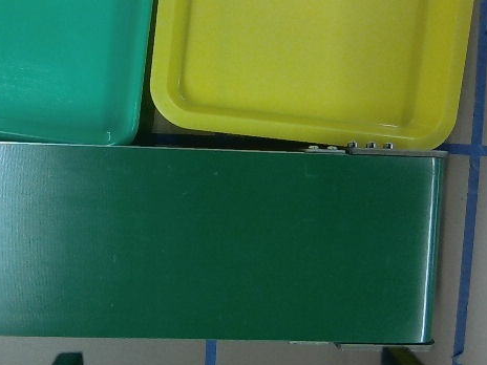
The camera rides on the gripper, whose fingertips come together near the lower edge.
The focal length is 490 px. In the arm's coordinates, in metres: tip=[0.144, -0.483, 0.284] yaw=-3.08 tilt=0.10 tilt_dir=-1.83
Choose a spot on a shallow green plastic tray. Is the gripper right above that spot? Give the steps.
Shallow green plastic tray: pixel (3, 35)
Where the gripper would land: (200, 255)
Gap right in the image ≈ -0.166 m
Gap up in the image ≈ 0.189 m
Image right, in the arm's axes = (cos(yaw), sin(yaw)) = (cos(-3.08), sin(-3.08)) = (-0.998, -0.062)
Image up, in the arm's axes = (-sin(yaw), cos(yaw)) = (0.062, -0.998)
Move = gap right × image right + gap up × image up = -0.166 × (-0.998, -0.062) + 0.189 × (0.062, -0.998) = (0.177, -0.178) m
Goal = tip + move = (0.144, -0.483) + (0.177, -0.178) = (0.321, -0.661) m
Distance to move = √(0.177² + (-0.178)²) = 0.251 m
Lined up (within 0.02 m)? 0.251 ≥ 0.02, so no
